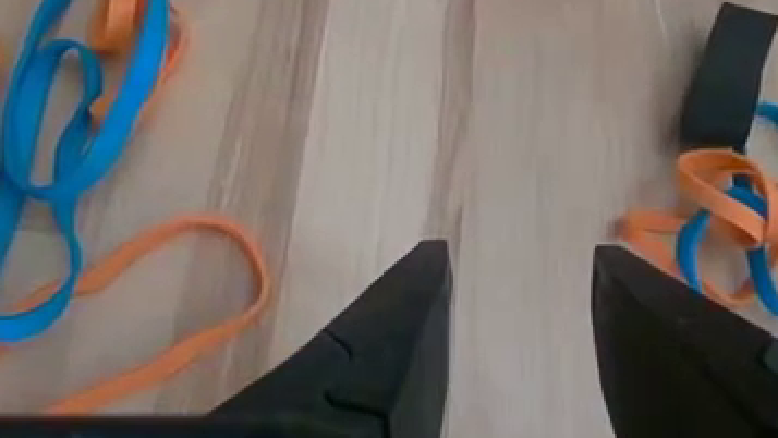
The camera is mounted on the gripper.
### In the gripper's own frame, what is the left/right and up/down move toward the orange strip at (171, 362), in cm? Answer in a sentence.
The alignment correction needed for the orange strip at (171, 362) in the gripper frame is 8.0 cm left and 5.2 cm down.

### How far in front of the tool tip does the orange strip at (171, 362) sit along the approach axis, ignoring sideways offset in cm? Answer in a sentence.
The forward offset of the orange strip at (171, 362) from the gripper's fingertips along the gripper's pointing direction is 4.5 cm.

